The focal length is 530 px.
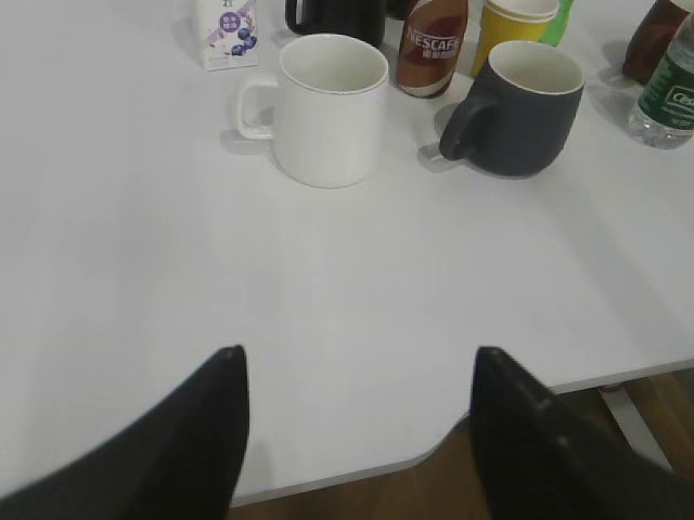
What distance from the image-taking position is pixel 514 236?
402 mm

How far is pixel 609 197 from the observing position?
0.44 metres

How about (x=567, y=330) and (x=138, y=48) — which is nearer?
(x=567, y=330)

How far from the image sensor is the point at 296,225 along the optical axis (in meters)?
0.39

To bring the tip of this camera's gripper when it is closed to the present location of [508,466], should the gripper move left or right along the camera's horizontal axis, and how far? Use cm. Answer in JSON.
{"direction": "right", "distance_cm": 2.6}

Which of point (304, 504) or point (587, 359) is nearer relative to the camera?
point (304, 504)

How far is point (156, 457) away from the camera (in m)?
0.07

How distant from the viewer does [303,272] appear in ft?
1.18

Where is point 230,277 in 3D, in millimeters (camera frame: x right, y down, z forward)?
(-77, 24, 352)

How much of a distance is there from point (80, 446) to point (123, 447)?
233 millimetres

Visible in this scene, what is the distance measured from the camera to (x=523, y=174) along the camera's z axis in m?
0.44

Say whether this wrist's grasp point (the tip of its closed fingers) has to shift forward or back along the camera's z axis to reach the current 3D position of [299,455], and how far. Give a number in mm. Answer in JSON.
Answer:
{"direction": "forward", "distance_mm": 160}

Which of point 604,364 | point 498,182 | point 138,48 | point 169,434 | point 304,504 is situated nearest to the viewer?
point 169,434

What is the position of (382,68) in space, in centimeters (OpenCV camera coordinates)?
(2.5, -12.6, 39.0)

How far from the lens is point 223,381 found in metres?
0.10

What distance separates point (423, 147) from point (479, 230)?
101 millimetres

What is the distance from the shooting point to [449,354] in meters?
0.33

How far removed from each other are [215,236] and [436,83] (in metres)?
0.26

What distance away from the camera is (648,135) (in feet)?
1.61

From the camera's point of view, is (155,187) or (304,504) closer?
(304,504)

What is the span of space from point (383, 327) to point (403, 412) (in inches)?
2.19

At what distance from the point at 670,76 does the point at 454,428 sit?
0.35 metres

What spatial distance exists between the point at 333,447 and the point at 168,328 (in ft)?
0.40

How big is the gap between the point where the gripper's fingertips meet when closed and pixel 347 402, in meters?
0.19

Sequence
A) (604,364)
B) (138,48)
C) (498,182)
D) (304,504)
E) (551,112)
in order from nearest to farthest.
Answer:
(304,504) < (604,364) < (551,112) < (498,182) < (138,48)

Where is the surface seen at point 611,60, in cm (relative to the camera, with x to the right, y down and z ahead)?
(29.6, -20.4, 60.4)

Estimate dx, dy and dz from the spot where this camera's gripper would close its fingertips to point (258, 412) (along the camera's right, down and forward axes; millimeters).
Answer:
(-51, 62, 173)
